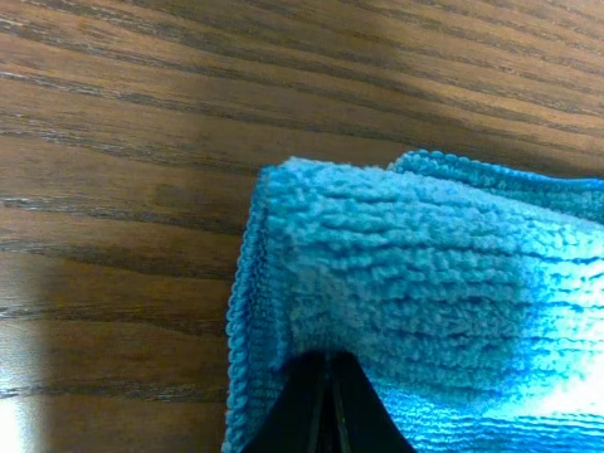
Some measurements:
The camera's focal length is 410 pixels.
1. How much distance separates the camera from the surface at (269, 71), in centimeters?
Roughly 9.5 cm from the viewpoint.
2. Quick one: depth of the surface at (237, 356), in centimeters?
8.5 cm or so.
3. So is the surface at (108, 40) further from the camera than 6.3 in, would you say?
no
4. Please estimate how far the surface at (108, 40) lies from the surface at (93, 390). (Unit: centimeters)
Just about 7.1 cm.
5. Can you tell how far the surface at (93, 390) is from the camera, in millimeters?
I'd say 84 mm.
